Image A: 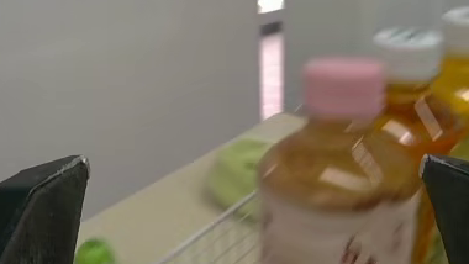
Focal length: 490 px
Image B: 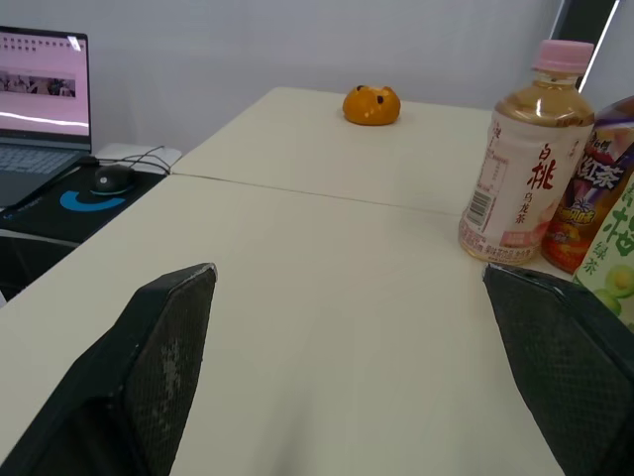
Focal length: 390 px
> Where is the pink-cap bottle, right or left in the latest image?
Right.
